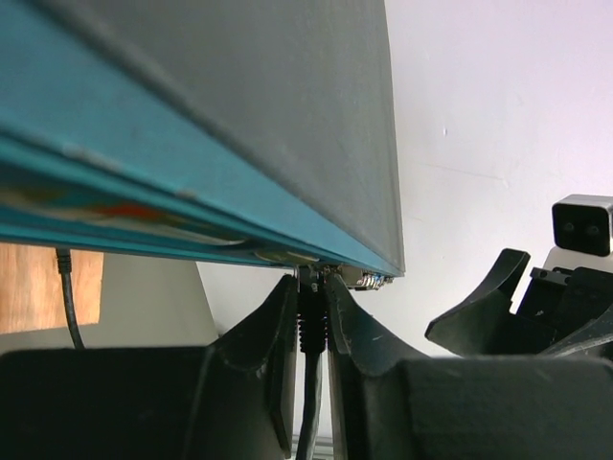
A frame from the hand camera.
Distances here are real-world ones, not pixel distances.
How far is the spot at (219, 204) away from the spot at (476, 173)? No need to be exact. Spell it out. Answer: fifty-three centimetres
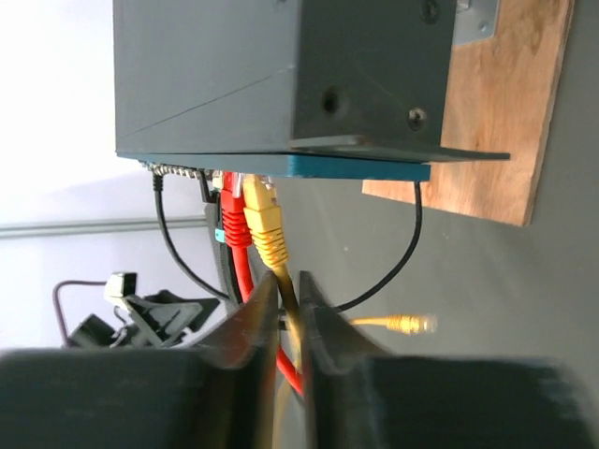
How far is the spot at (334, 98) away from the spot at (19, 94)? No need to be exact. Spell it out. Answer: seventy-five centimetres
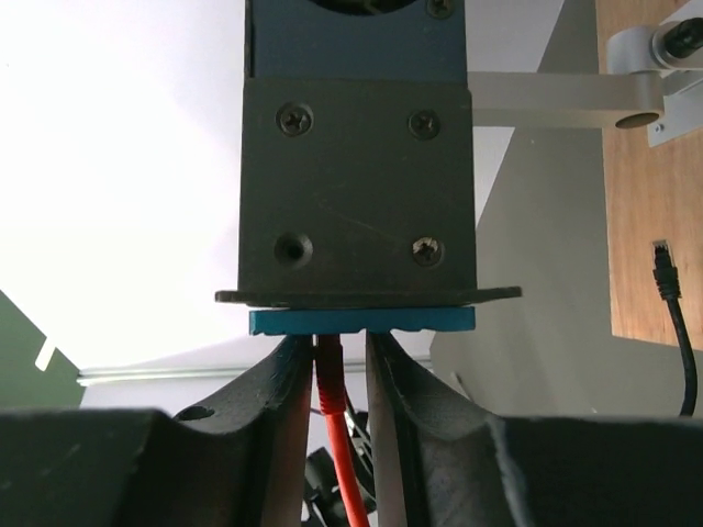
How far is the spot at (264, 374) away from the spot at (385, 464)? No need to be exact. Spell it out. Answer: three centimetres
